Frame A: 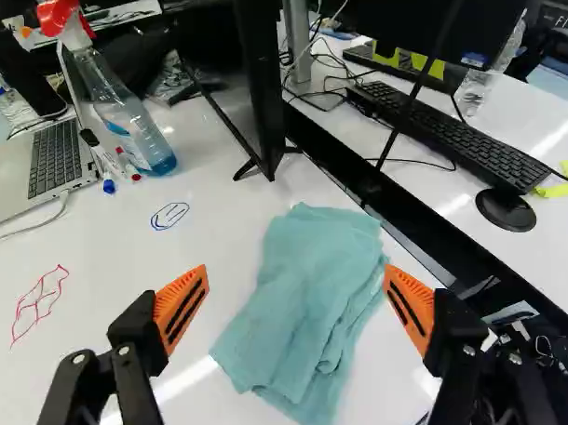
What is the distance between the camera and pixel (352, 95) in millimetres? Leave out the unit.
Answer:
567
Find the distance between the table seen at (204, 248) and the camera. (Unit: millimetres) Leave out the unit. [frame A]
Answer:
350
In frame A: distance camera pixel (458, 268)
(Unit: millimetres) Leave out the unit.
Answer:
341
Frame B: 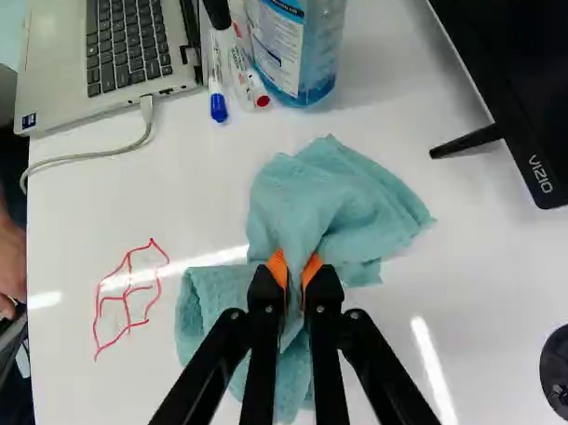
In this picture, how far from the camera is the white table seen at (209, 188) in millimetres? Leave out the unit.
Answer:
242
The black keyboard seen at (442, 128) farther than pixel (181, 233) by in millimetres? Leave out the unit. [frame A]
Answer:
78
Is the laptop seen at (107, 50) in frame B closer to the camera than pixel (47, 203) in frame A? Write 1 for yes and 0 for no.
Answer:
1
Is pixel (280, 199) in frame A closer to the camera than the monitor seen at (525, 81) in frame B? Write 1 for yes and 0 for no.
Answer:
0
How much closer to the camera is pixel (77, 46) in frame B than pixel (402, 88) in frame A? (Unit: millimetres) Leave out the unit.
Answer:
311
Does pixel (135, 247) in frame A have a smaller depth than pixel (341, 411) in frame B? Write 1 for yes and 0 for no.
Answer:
0
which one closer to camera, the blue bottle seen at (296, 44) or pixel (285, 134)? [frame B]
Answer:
blue bottle seen at (296, 44)
